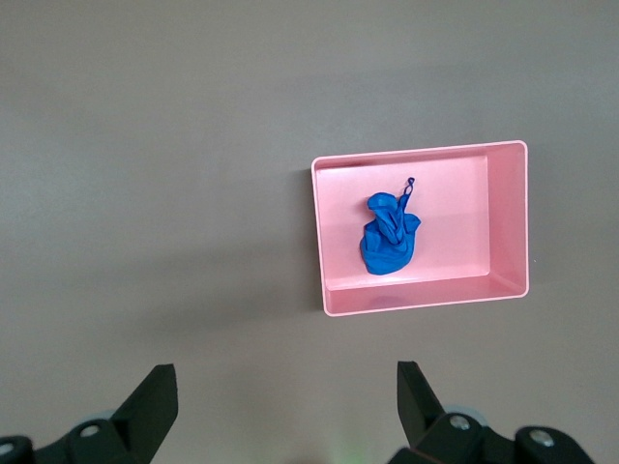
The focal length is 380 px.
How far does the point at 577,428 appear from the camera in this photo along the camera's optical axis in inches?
28.66

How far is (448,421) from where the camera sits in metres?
0.106

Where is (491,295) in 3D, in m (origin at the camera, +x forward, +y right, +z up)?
(0.598, 0.289, -0.099)

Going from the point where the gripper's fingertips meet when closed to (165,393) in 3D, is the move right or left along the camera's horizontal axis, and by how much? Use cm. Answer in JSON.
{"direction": "left", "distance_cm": 4.4}

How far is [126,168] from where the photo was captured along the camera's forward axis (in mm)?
631

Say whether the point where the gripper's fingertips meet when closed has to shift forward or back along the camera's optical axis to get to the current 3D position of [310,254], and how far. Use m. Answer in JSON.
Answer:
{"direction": "forward", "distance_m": 0.498}

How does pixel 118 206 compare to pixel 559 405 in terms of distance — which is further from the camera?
pixel 559 405

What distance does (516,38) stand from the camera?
0.618m

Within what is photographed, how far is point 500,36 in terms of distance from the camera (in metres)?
0.616

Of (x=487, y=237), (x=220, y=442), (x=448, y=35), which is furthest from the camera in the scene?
(x=220, y=442)

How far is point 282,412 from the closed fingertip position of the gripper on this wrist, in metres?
0.611

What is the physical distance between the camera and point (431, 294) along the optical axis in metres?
0.622

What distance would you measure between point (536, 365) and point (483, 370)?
10.3 cm

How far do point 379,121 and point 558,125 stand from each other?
0.312 meters

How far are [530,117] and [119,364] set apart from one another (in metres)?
0.853

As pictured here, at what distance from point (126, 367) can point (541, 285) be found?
777mm

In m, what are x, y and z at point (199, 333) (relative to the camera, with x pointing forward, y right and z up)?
(0.677, -0.203, -0.181)

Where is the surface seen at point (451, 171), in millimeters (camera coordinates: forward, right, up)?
(648, 242, 108)

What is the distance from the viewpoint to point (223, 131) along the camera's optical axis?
0.627 meters

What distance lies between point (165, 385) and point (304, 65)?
58.2 centimetres

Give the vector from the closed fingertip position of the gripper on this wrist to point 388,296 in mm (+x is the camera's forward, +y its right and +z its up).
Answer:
(470, 140, -46)

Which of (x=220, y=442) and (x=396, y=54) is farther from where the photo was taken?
(x=220, y=442)

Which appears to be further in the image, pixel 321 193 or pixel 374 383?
pixel 374 383

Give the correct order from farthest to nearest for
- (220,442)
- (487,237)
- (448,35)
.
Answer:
(220,442)
(487,237)
(448,35)

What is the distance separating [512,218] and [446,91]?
0.238 m

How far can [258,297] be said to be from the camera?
67.0 cm

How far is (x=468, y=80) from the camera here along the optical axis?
0.625m
